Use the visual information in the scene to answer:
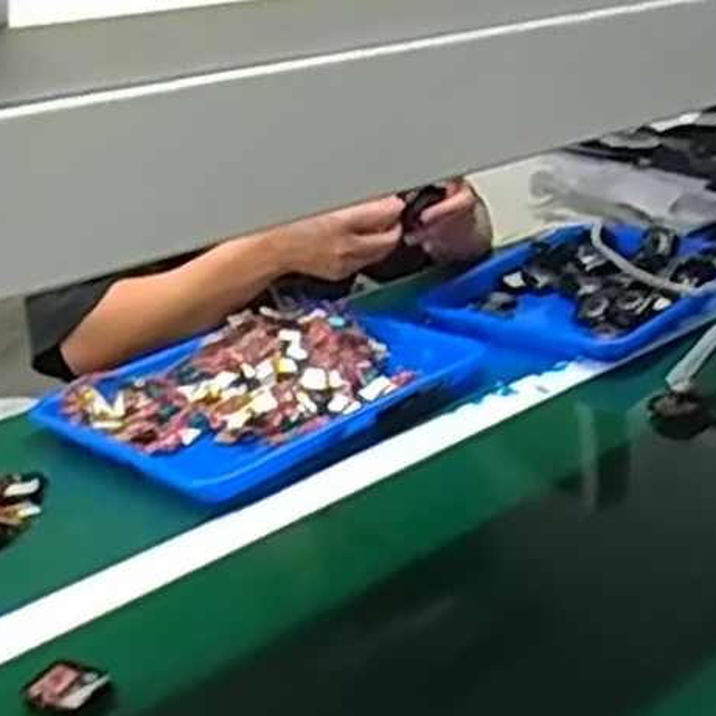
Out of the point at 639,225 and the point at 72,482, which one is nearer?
the point at 72,482

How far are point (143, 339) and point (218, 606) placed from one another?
0.403 metres

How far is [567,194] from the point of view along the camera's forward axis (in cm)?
146.8

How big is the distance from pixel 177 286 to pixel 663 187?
559 mm

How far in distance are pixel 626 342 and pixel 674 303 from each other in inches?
4.74

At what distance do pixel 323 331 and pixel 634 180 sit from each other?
0.478m

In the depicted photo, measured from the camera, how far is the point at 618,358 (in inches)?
42.99

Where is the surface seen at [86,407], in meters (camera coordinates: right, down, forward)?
(-0.223, 0.040, 1.054)

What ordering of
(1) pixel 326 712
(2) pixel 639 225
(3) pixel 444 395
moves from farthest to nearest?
(2) pixel 639 225
(1) pixel 326 712
(3) pixel 444 395

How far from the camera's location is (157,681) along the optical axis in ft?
4.838

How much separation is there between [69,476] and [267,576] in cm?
57.0

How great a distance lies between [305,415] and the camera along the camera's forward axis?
3.388ft

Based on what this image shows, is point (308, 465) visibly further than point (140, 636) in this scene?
No

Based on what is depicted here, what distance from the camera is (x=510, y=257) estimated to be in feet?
4.324

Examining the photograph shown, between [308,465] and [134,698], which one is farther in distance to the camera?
[134,698]

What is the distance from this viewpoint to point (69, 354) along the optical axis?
1.243m

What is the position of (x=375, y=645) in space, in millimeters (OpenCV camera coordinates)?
(20, 303, 1349)

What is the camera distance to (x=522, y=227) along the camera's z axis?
1.550m

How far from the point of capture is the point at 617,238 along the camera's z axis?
141.5 centimetres

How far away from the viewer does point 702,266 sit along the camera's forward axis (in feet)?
4.117

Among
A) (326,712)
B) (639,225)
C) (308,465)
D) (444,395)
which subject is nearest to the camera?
(308,465)

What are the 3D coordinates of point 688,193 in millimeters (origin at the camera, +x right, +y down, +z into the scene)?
(369, -183, 1350)

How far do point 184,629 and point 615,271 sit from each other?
64.6 cm
